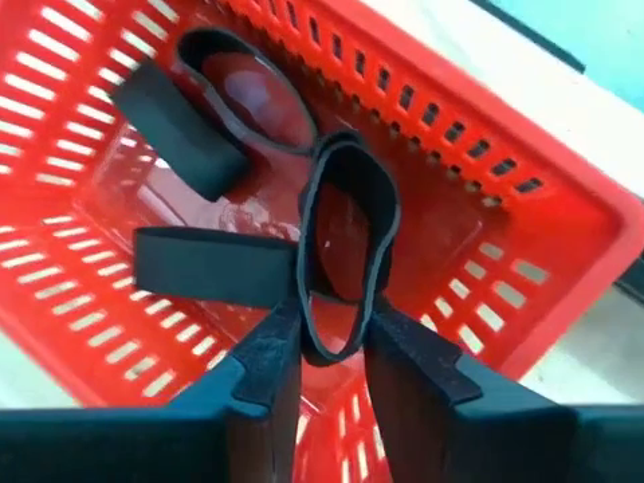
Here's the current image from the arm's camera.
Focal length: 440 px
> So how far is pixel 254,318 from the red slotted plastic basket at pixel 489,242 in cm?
Looks like 8.0 centimeters.
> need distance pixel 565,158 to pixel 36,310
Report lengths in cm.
approx 13.0 centimeters
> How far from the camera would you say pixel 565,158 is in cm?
Roughly 8.4 centimeters.
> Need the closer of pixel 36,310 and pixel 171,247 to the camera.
Looks like pixel 36,310.
